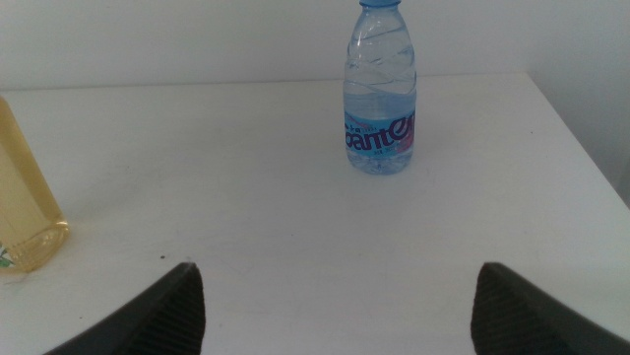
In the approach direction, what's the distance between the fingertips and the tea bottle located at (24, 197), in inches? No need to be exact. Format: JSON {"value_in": 8}
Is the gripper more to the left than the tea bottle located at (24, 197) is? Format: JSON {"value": false}
